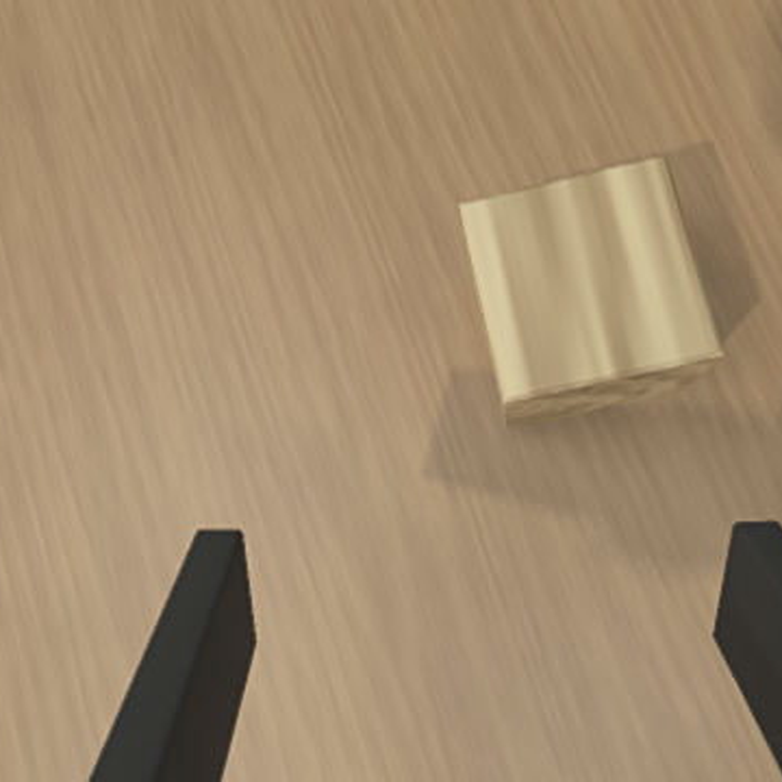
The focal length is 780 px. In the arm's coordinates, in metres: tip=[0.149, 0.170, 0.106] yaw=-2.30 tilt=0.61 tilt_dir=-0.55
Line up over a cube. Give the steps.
Cube: pixel (589, 292)
Going straight down, the gripper lands at: (495, 564)
Error right in the image ≈ 0.018 m
Error up in the image ≈ 0.049 m
Image right, in the arm's axes = (cos(yaw), sin(yaw)) = (cos(-2.30), sin(-2.30)) = (-0.666, -0.746)
Image up, in the arm's axes = (-sin(yaw), cos(yaw)) = (0.746, -0.666)
Move = error right × image right + error up × image up = 0.018 × (-0.666, -0.746) + 0.049 × (0.746, -0.666) = (0.025, -0.046) m
New position = tip + move = (0.149, 0.170) + (0.025, -0.046) = (0.174, 0.124) m
Length of the move = √(0.025² + (-0.046)²) = 0.052 m
Lined up already (within 0.02 m)? 0.052 ≥ 0.02, so no
